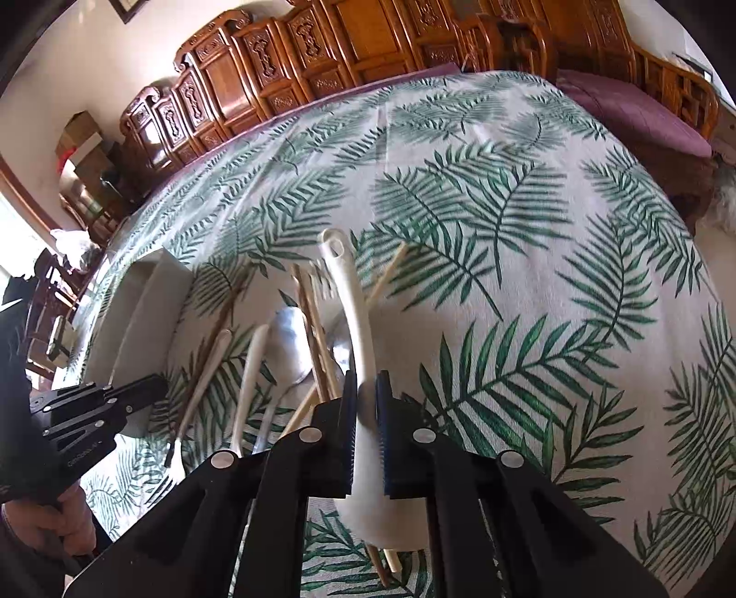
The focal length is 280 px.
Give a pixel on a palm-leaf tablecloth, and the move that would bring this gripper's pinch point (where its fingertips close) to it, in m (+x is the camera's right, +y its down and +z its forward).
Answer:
(529, 257), offset (0.107, -0.072, 0.035)

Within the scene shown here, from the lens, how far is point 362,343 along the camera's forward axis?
0.435ft

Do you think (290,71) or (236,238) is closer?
(236,238)

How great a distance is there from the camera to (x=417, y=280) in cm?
18.5

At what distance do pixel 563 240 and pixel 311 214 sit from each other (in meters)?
0.225

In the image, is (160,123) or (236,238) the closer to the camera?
(236,238)

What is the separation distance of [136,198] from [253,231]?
1.862 meters

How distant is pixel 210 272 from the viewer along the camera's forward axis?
0.282m

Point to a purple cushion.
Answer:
(643, 115)

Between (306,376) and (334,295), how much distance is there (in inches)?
2.34

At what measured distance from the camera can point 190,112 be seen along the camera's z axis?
3.348 feet

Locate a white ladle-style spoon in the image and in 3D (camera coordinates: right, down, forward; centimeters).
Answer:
(349, 295), at (-0.8, -0.8, 14.2)

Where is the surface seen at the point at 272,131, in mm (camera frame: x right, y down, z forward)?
(-201, -383, 496)

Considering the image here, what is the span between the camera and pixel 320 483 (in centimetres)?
6.6

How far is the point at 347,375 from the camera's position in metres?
0.120

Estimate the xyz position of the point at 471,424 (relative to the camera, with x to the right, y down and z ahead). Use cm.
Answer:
(5.4, 5.8, 12.9)

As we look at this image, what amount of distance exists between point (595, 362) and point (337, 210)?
9.46 inches

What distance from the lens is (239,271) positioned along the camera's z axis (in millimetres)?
260

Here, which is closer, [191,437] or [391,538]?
[391,538]

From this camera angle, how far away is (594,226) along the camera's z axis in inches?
6.13
